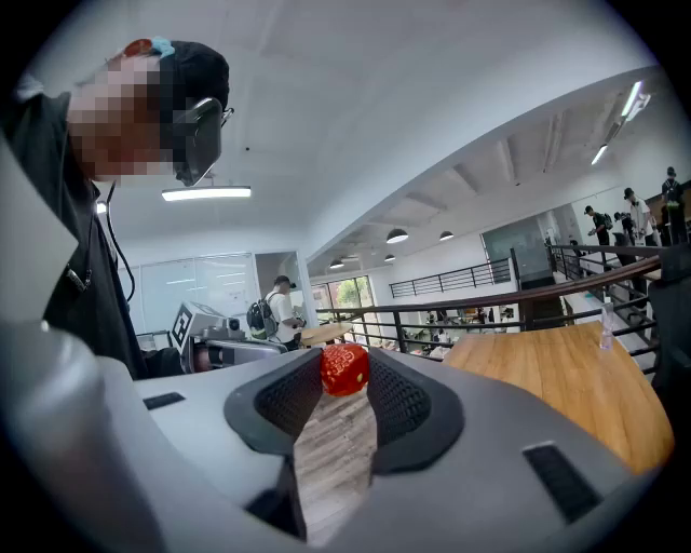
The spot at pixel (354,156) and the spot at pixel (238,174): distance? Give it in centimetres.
178.2cm

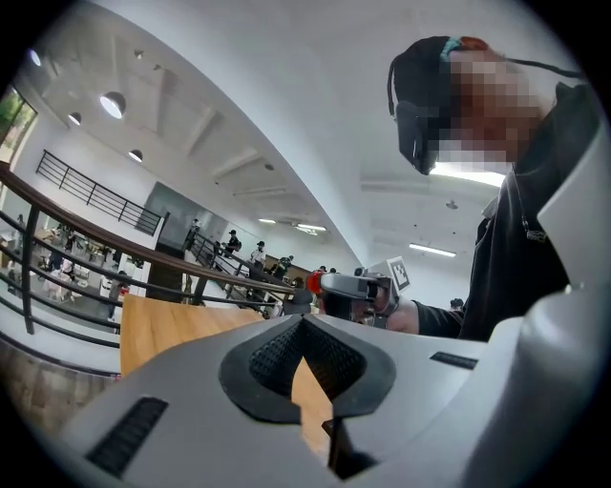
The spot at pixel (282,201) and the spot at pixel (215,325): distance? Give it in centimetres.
421.8cm

